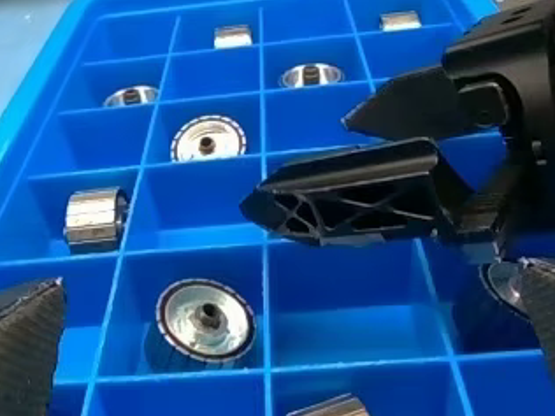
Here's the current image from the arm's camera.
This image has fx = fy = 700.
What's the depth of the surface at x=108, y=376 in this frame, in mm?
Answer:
Roughly 205mm.
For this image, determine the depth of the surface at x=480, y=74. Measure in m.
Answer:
Roughly 0.186m.
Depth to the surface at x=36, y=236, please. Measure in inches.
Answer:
Roughly 11.0in.
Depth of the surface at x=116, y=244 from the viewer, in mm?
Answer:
Roughly 261mm.
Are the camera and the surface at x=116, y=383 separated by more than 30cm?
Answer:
No.
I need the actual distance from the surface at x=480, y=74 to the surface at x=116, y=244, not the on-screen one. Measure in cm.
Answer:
Roughly 14.6cm.
